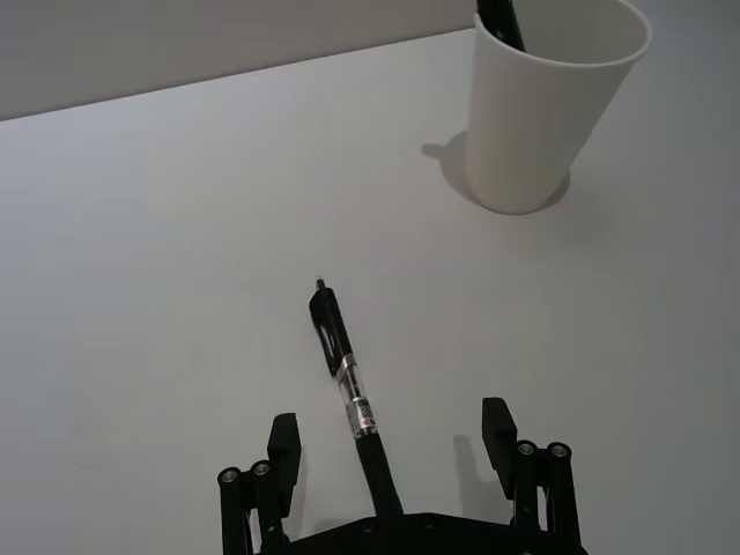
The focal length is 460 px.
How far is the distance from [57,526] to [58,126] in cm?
30.1

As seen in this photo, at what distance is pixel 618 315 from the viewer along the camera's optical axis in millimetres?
275

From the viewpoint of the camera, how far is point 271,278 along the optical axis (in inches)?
11.23

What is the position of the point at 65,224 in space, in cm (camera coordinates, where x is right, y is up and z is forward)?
(-20.4, 3.7, 30.3)

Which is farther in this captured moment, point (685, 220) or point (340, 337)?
point (685, 220)

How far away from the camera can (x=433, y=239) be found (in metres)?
0.307

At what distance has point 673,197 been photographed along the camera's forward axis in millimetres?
336

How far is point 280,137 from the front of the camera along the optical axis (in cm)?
36.1

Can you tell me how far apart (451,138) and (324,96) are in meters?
0.119

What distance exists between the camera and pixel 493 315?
274 millimetres

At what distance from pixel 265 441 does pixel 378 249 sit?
0.138 m

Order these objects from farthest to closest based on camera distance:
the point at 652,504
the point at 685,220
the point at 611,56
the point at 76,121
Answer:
the point at 76,121
the point at 685,220
the point at 611,56
the point at 652,504

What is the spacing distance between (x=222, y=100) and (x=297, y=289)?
20.6cm

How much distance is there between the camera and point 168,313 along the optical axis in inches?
10.56

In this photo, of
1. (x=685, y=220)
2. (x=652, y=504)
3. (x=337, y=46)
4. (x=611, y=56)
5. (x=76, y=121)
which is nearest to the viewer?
(x=652, y=504)

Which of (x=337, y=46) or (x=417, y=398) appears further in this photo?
(x=337, y=46)

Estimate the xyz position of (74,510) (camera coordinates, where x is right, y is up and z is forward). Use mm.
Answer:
(-136, -107, 208)

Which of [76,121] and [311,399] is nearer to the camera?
[311,399]

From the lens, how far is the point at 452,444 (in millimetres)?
229

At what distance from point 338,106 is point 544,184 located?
0.190m

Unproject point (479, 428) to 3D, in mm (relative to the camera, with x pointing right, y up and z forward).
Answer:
(57, -77, 234)

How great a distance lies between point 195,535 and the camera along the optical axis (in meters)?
0.203

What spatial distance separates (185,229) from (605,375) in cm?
27.5
